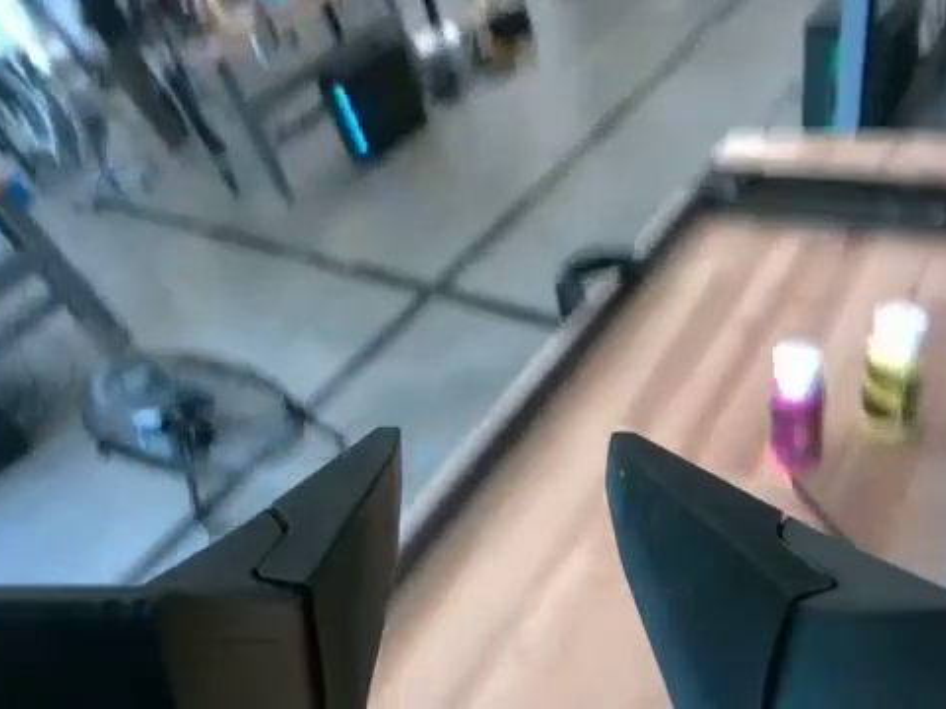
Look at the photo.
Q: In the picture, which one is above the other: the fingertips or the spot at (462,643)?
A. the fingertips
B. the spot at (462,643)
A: A
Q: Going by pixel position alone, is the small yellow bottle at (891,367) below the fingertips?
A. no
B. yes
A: A
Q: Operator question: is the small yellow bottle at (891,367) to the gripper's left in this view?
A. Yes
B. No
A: B
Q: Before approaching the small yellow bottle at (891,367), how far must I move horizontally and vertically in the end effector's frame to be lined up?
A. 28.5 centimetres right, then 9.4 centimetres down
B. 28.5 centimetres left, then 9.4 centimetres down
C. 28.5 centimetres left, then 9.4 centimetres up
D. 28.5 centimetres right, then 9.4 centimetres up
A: A
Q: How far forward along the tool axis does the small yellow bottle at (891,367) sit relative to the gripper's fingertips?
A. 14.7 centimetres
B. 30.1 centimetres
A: B
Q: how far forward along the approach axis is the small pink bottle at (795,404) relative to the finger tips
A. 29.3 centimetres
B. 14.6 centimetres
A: A
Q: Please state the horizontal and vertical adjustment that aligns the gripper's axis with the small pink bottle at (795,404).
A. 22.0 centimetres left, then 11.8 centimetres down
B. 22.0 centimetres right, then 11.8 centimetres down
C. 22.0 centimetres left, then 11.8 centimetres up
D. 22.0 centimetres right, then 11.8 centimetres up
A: B
